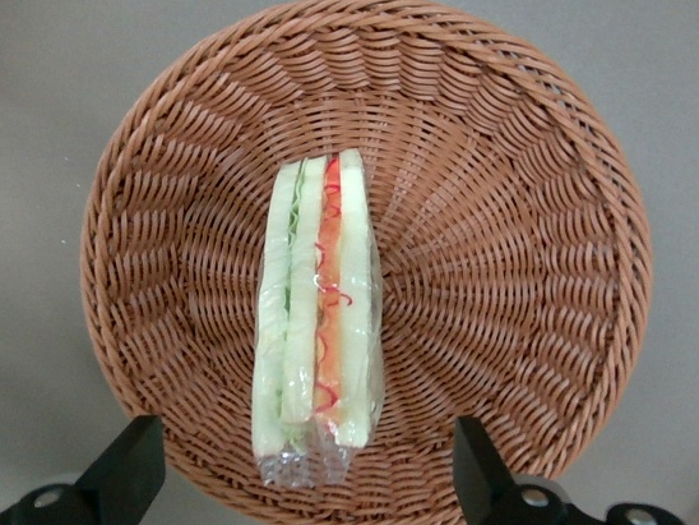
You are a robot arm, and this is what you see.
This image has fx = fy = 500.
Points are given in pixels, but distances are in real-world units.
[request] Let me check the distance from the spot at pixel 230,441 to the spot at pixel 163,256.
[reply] It's about 5 in.
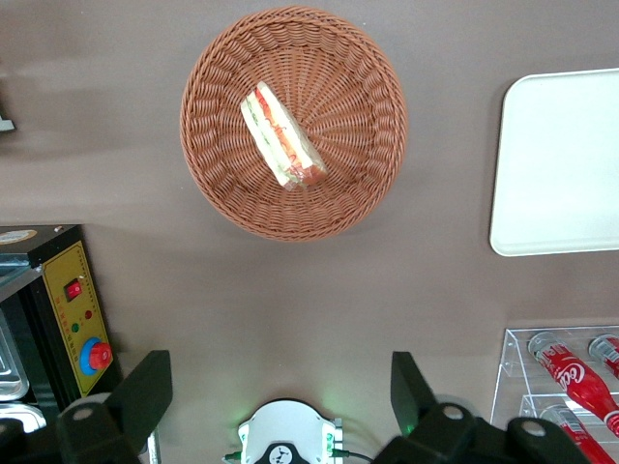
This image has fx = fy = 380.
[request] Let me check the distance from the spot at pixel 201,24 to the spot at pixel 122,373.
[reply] It's about 24 in.
